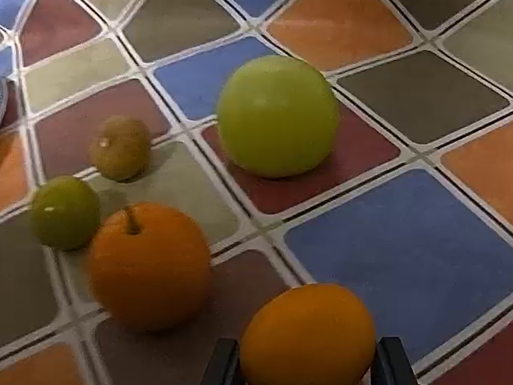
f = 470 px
To pick up the big green apple, how wide is it across in cm? -> approx. 4.9 cm
Depth estimate for the big green apple, please. [cm] -> approx. 17.0 cm
Please compute the straight-line distance between the small green fruit seen at (66, 213) and the big green apple seen at (277, 116). [cm] -> approx. 8.8 cm
Estimate how far from the lens the small green fruit is. [cm] -> approx. 16.2 cm
